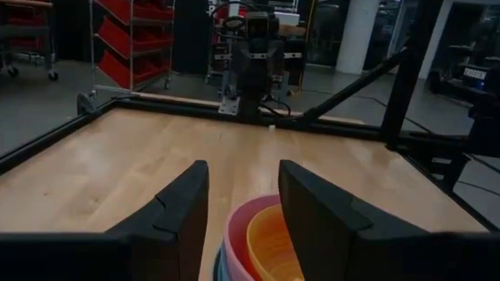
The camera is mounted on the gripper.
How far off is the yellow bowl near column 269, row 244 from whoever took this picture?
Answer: I'd estimate 27.0 centimetres.
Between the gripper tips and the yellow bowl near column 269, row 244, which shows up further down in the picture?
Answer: In the picture, the yellow bowl near column 269, row 244 appears further down.
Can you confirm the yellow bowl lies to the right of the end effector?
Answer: yes
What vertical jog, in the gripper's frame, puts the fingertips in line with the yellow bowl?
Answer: 14.4 centimetres down.
